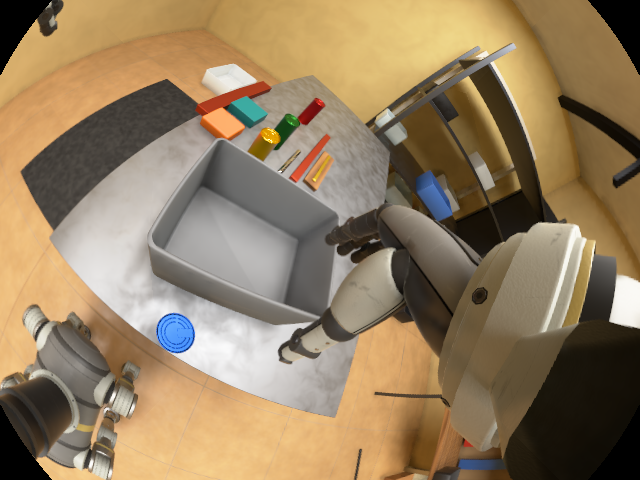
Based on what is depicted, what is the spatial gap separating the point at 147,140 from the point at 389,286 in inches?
69.13

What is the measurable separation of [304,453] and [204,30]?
16.822ft

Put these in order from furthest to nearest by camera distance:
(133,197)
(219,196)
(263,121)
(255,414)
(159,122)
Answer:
(159,122)
(255,414)
(263,121)
(219,196)
(133,197)

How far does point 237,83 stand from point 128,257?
8.085 feet

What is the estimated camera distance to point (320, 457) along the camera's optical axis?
103.3 centimetres

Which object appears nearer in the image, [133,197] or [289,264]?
[133,197]

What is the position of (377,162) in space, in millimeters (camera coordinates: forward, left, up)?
(1284, -365, 492)

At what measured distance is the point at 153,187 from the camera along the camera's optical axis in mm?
399

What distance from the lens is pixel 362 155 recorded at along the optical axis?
117.3cm

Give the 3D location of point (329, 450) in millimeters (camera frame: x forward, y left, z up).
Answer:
(1100, -73, -1612)

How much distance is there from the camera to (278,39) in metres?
1.982

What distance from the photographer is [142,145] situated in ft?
3.425

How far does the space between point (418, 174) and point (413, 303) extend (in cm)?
273.4

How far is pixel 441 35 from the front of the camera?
1.411 meters

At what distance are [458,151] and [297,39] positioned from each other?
8.711 ft

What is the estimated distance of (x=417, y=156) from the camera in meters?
2.727

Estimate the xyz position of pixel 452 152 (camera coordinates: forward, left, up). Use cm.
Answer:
(247.3, -185.6, 122.6)

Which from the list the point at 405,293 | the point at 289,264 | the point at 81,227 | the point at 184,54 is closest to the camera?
the point at 405,293

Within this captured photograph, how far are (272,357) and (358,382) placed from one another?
1.494m

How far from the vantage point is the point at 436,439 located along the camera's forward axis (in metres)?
1.506

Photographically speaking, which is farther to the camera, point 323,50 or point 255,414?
point 323,50

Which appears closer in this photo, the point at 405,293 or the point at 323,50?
the point at 405,293

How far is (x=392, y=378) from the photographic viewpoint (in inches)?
71.36
